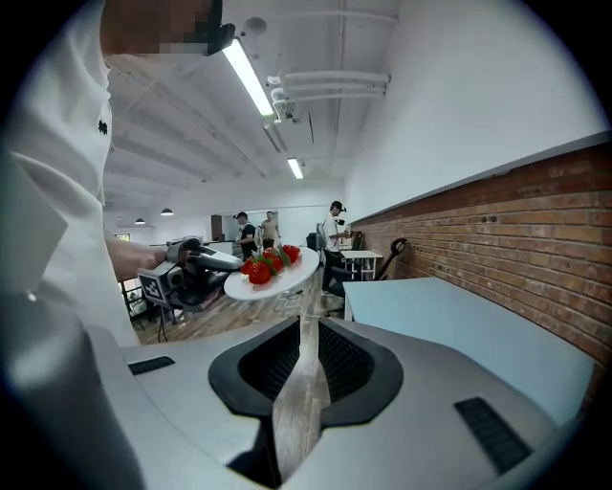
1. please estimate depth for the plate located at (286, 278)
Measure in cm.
approx. 20.6 centimeters
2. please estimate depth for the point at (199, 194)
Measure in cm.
approx. 462.6 centimeters
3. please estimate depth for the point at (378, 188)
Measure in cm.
approx. 177.5 centimeters
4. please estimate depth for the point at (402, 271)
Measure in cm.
approx. 144.9 centimeters
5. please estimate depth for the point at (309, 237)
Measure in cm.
approx. 434.1 centimeters
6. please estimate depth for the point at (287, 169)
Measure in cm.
approx. 399.6 centimeters
